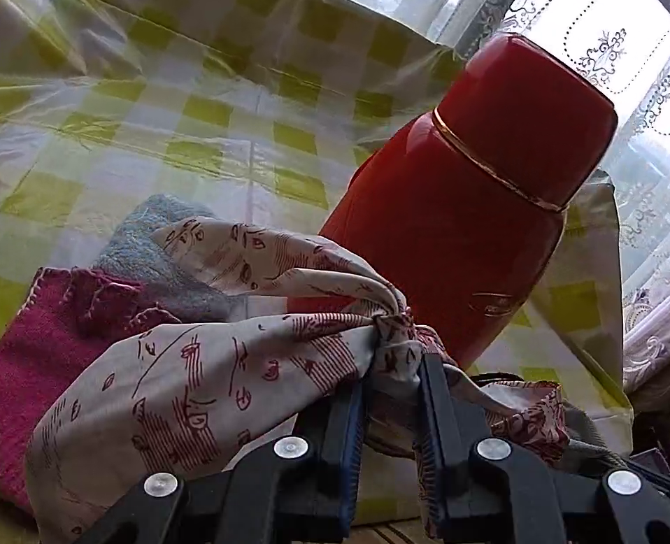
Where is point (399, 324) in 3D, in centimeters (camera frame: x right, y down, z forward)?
(1.7, 1.4, 11.3)

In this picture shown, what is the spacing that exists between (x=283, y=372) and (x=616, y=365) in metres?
0.46

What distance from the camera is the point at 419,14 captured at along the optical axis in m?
0.60

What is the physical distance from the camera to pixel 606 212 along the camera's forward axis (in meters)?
0.44

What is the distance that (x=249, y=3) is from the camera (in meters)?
0.50

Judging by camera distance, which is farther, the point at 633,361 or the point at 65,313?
the point at 633,361

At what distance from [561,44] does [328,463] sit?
2.746 feet

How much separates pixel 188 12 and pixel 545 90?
0.50 meters

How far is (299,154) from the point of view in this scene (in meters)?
0.48

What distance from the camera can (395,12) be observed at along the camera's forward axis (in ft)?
1.96

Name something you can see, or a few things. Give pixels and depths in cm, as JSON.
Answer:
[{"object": "magenta knitted cloth", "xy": [46, 349], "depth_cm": 19.1}]

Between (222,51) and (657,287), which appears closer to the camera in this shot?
(222,51)

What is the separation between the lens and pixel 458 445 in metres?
0.08

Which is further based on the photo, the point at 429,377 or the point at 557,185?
the point at 557,185

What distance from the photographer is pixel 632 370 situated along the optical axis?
3.449ft

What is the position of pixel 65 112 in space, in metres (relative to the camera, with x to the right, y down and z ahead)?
(-0.271, -0.149, 0.343)

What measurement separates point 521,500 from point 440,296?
15.1 cm

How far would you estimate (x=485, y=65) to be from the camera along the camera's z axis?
18.3 centimetres
